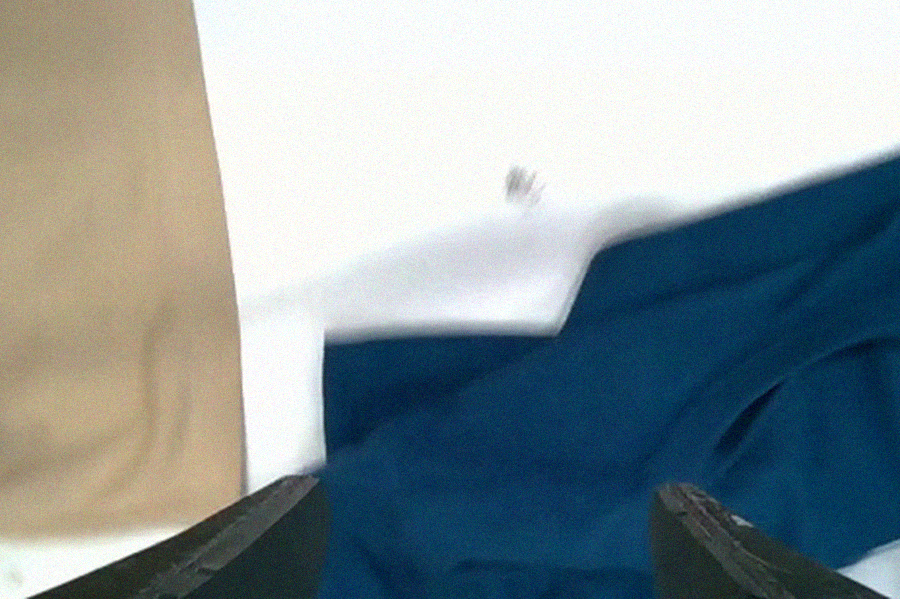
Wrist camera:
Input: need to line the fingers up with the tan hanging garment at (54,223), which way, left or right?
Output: Left
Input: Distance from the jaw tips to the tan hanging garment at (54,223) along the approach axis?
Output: Around 19.4 cm
